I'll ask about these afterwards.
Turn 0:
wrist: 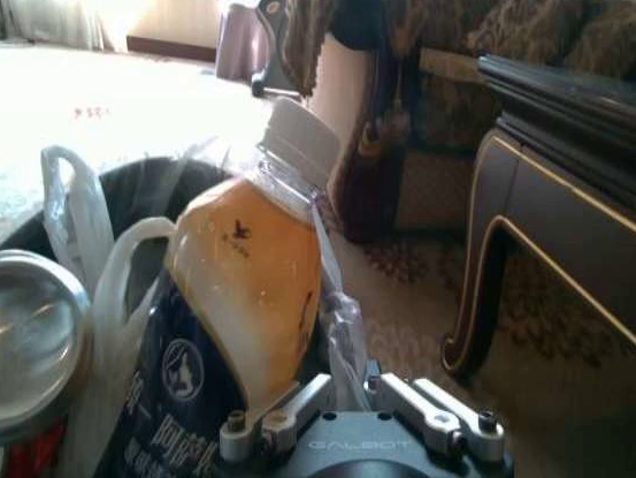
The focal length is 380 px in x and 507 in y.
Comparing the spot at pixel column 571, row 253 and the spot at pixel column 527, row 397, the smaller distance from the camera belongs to the spot at pixel column 571, row 253.
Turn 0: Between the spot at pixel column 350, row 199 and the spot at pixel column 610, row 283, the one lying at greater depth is the spot at pixel column 350, row 199.
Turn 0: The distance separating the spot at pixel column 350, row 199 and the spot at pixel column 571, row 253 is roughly 0.688 m.
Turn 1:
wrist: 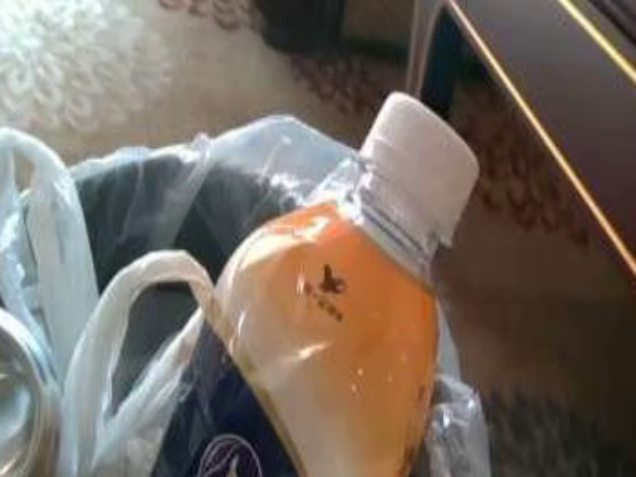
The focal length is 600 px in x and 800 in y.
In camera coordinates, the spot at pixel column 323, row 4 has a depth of 1.288 m.
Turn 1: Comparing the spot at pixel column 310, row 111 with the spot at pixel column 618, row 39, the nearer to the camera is the spot at pixel column 618, row 39.
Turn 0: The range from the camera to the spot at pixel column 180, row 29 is 3.216 m.
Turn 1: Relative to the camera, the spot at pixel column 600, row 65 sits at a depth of 0.539 m.
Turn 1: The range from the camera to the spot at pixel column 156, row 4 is 1.312 m.
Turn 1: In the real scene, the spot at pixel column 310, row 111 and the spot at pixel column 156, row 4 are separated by 0.380 m, point to point.
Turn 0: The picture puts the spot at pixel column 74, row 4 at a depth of 2.926 m.
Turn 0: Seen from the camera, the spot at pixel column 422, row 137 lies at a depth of 1.098 m.
